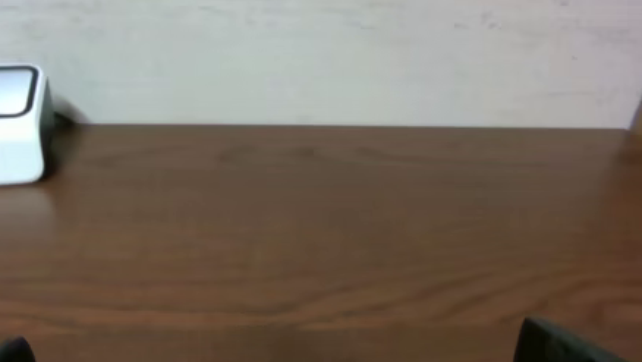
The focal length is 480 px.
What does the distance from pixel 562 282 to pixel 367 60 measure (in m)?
0.329

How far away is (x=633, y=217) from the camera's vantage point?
0.499 metres

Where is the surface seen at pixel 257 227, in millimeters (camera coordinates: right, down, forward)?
(-57, 42, 418)

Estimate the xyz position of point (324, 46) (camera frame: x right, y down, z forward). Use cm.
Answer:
(0.2, -16.0, 57.8)

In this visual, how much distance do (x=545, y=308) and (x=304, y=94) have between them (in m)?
0.362

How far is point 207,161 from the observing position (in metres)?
0.515

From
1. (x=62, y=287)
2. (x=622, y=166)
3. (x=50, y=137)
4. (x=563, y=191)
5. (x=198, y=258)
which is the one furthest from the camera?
(x=622, y=166)

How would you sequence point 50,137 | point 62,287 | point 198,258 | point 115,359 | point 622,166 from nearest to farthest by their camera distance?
point 115,359, point 62,287, point 198,258, point 50,137, point 622,166

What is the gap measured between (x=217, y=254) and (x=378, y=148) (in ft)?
0.896

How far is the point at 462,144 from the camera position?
2.028ft

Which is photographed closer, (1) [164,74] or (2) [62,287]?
(2) [62,287]

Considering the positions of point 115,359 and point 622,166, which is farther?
point 622,166

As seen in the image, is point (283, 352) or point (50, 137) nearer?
point (283, 352)

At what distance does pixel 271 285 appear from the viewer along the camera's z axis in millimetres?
355

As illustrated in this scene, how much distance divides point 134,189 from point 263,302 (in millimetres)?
199

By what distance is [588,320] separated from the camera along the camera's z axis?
0.362 m

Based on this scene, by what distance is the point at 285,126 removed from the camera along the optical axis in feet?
2.027

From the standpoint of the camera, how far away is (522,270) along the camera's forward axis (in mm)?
404

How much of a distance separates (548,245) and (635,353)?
0.391 feet

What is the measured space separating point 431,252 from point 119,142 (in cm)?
36.8

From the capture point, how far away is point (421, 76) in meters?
0.617

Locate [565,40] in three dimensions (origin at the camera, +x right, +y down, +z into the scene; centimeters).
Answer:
(29.5, -17.1, 62.5)

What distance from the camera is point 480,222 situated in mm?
463
